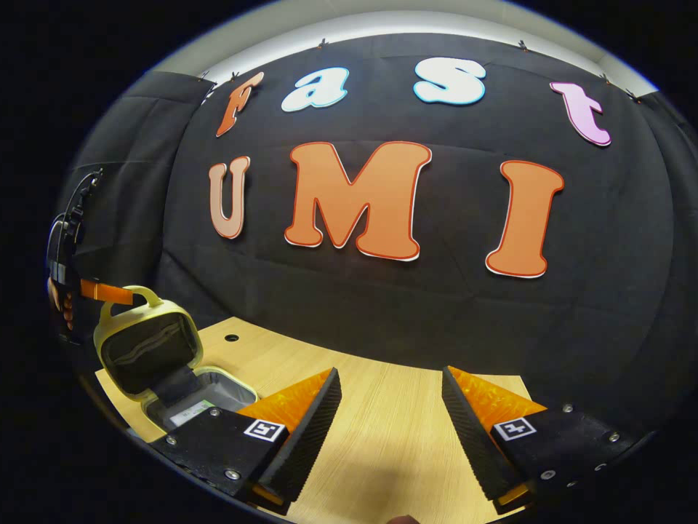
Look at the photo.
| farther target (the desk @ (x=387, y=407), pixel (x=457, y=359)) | Pixel (x=457, y=359). |
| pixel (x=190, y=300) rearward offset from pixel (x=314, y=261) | 27 centimetres. |
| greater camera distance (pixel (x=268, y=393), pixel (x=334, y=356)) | Pixel (x=334, y=356). |
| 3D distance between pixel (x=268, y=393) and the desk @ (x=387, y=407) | 29 centimetres. |
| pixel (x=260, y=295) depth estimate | 73 centimetres. |
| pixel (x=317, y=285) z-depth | 63 centimetres. |
